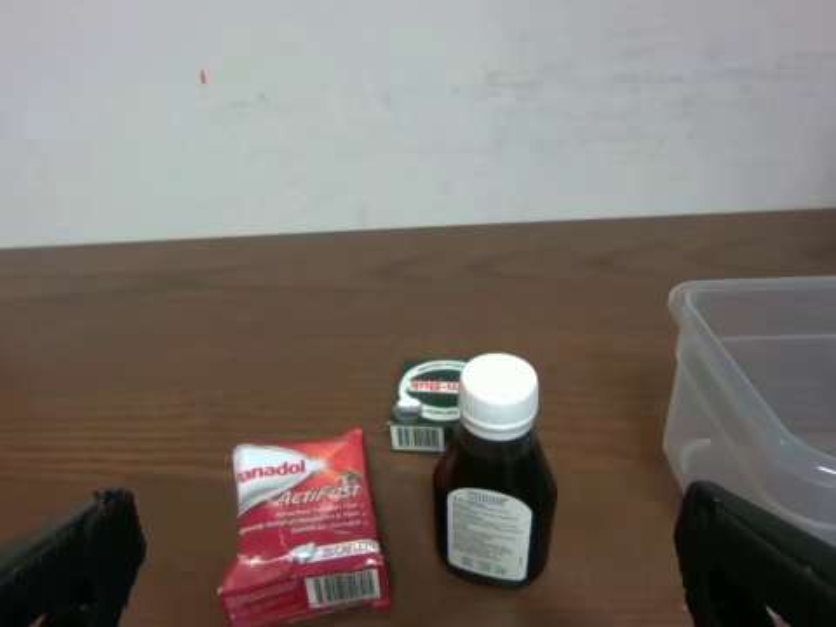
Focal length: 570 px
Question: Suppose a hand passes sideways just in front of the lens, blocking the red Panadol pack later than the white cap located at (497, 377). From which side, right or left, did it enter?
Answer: right

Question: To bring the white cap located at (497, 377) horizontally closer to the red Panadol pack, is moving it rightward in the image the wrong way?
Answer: yes

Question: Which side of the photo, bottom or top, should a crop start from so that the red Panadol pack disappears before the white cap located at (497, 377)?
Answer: bottom

